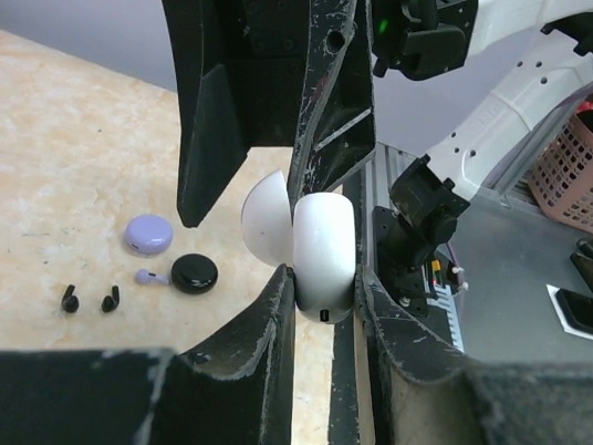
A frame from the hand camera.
> Which is closer: the surface at x=351, y=42, the surface at x=147, y=11? Use a full sentence.
In this photo, of the surface at x=351, y=42 and the surface at x=147, y=11, the one closer to the camera is the surface at x=351, y=42.
> Which is closer: the surface at x=372, y=239, the surface at x=529, y=236? Use a full sentence.
In this photo, of the surface at x=372, y=239 and the surface at x=529, y=236, the one closer to the camera is the surface at x=372, y=239.
> Which is closer: the surface at x=108, y=324, the surface at x=341, y=145? Use a full sentence.
In this photo, of the surface at x=108, y=324 and the surface at x=341, y=145, the one closer to the camera is the surface at x=341, y=145.
> Distance of the surface at x=526, y=141 from the lens, in millimeters? Use a full sentence.
The scene depth at the surface at x=526, y=141 is 789 mm.
> How distant is the surface at x=108, y=324 from the surface at x=526, y=141, in millimeters? Use a full sentence.
The 3D distance between the surface at x=526, y=141 and the surface at x=108, y=324 comes to 759 mm.
> Can you measure the surface at x=341, y=145 to the surface at x=372, y=239, in millimeters? Use a full sentence.
In the real scene, the surface at x=341, y=145 and the surface at x=372, y=239 are separated by 423 mm, point to point.
